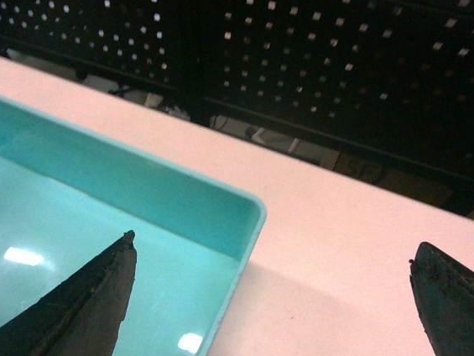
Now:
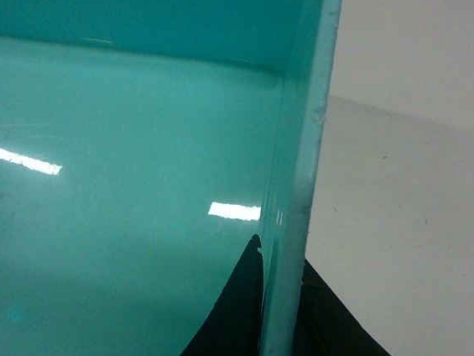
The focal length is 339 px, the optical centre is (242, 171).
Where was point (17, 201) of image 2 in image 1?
hidden
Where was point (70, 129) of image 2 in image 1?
hidden
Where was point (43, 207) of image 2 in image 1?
hidden
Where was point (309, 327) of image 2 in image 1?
on the gripper
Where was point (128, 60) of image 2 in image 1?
[158, 237]
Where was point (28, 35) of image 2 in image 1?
[104, 212]
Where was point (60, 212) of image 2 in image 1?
hidden
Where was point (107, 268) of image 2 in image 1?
out of view
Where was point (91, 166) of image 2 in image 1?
hidden
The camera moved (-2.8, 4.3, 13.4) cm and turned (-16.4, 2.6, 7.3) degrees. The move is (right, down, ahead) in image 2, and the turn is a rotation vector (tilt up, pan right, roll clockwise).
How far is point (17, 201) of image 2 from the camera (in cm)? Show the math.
Same point in image 1: hidden, so can't triangulate
Depth by eye ≈ 17.2 cm
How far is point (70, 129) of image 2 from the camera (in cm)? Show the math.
Same point in image 1: hidden, so can't triangulate
Depth by eye ≈ 17.8 cm
